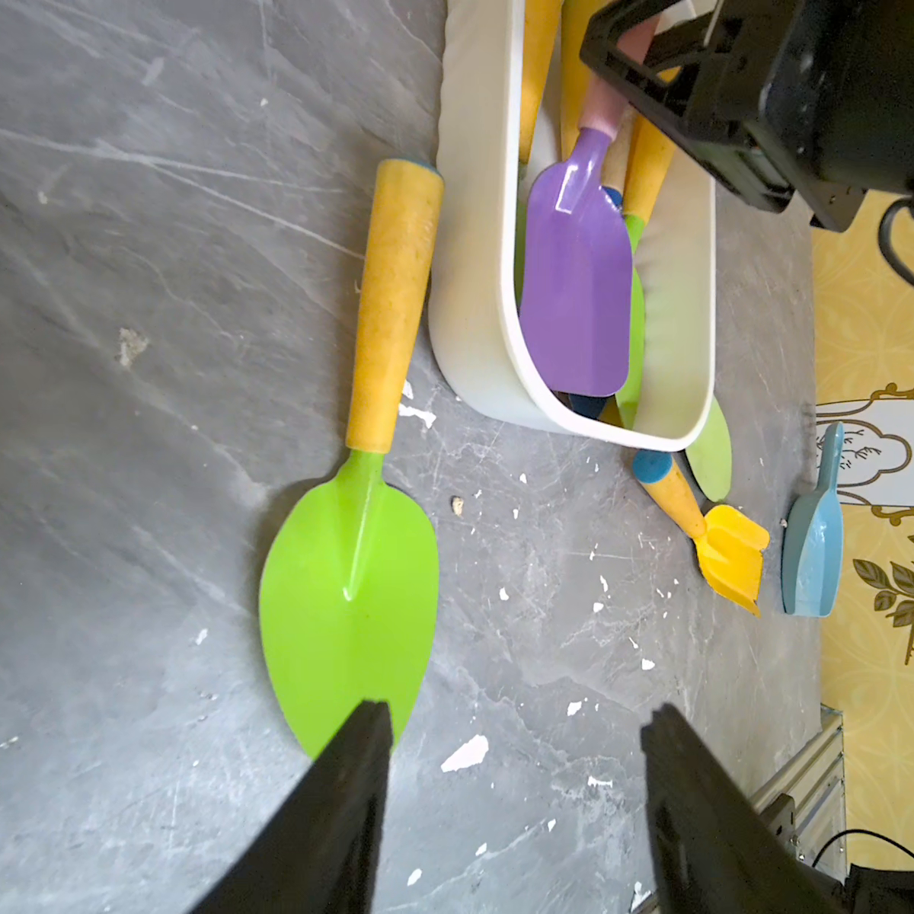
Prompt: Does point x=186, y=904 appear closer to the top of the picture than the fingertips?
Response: nope

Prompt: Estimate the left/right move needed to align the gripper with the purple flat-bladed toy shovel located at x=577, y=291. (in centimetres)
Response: right 3.5

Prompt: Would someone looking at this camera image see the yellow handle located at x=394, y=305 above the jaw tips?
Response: yep

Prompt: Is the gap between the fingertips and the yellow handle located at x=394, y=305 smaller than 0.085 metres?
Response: nope

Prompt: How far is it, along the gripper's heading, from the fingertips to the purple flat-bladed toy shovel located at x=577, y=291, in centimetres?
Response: 18.6

